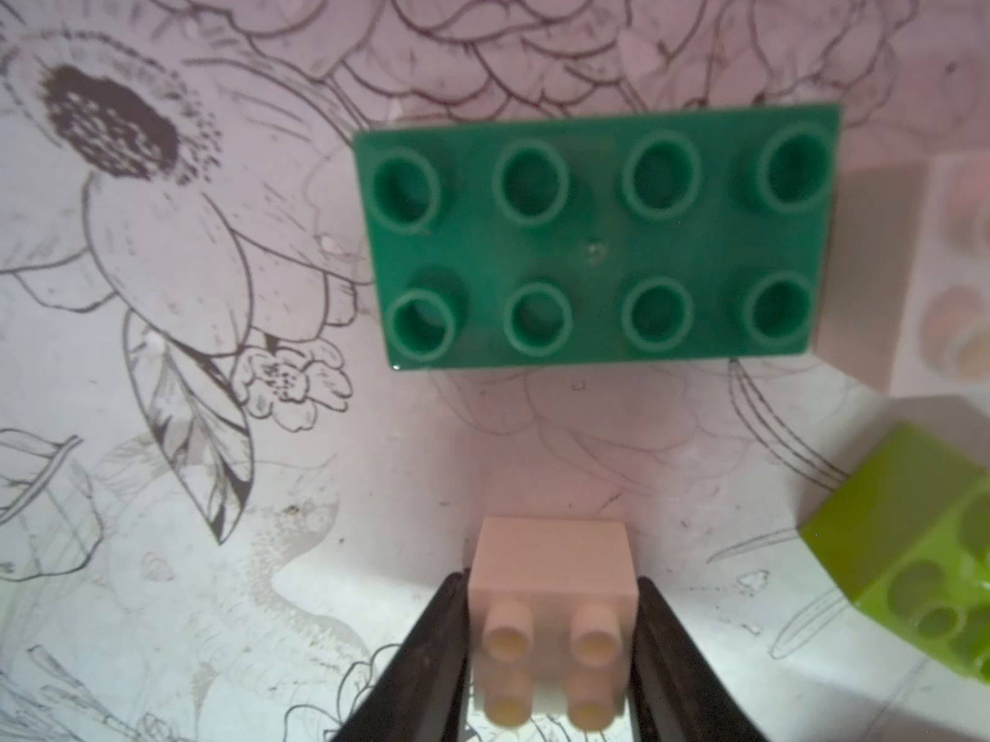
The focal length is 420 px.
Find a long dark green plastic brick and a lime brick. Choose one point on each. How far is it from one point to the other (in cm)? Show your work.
Long dark green plastic brick: pixel (622, 238), depth ≈ 5.6 cm
Lime brick: pixel (935, 545), depth ≈ 7.1 cm
Offset in the image plane ≈ 7.2 cm
Depth offset = 7.1 − 5.6 = 1.5 cm
Distance = √(offset in the image plane² + depth offset²) = √(7.2² + 1.5²) = 7.4 cm
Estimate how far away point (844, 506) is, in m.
0.085
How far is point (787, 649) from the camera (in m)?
0.104
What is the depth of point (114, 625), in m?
0.108
